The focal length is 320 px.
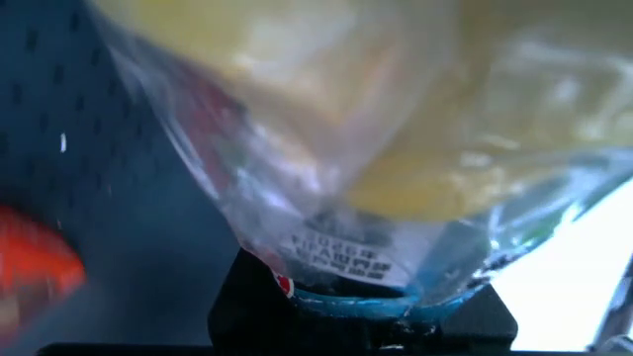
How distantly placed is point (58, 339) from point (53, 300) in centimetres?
3.0

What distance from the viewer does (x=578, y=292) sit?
0.494m

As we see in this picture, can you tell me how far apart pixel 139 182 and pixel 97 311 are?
0.116 meters

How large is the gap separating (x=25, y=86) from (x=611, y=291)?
737mm

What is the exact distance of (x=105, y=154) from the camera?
0.256 meters

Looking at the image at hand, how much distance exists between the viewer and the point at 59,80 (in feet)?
0.620

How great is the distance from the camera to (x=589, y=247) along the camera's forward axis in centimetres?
52.8

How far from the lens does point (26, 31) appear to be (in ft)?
0.526

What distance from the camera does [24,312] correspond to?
0.236 metres

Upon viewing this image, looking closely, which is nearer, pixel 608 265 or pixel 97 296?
pixel 97 296

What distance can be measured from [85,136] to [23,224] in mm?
75

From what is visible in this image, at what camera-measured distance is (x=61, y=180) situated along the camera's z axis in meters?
0.239

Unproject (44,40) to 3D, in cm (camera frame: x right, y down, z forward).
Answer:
(-14.3, -7.5, 16.9)

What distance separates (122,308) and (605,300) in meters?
0.653

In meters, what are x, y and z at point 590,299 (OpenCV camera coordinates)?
(0.420, 0.178, 0.492)

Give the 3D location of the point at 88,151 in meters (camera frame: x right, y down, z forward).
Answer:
(-0.171, -0.023, 0.241)

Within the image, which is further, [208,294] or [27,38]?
[208,294]

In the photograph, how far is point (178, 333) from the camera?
261 millimetres

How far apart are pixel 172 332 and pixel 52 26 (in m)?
0.224

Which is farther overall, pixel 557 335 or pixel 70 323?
pixel 557 335

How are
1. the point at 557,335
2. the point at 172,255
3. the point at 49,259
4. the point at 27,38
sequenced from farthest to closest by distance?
the point at 557,335, the point at 172,255, the point at 49,259, the point at 27,38

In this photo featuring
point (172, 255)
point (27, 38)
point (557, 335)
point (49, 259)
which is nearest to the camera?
point (27, 38)

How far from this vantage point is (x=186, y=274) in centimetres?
28.3
